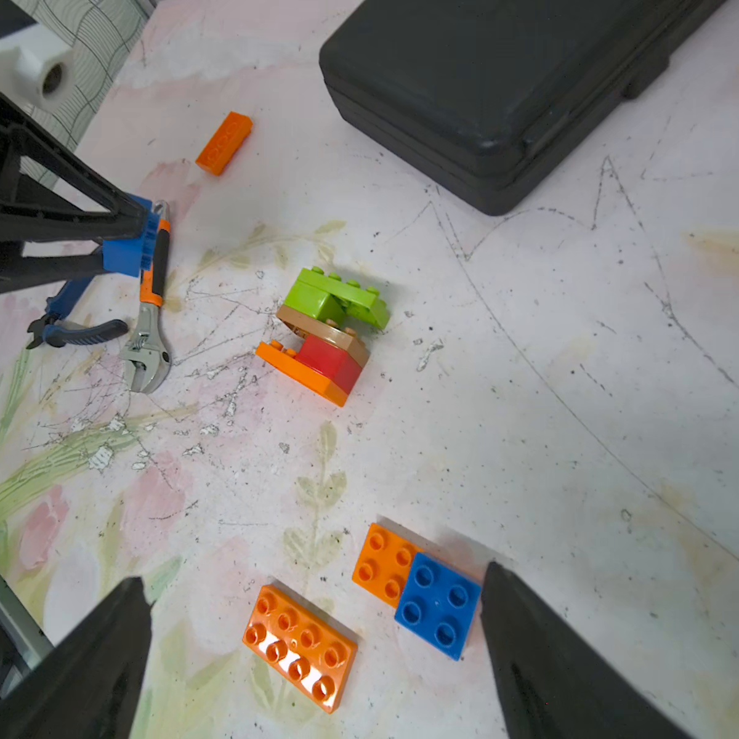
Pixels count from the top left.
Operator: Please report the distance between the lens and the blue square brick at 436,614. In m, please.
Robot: Estimated at 0.192 metres.
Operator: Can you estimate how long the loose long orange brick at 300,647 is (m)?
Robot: Somewhere around 0.064 metres.
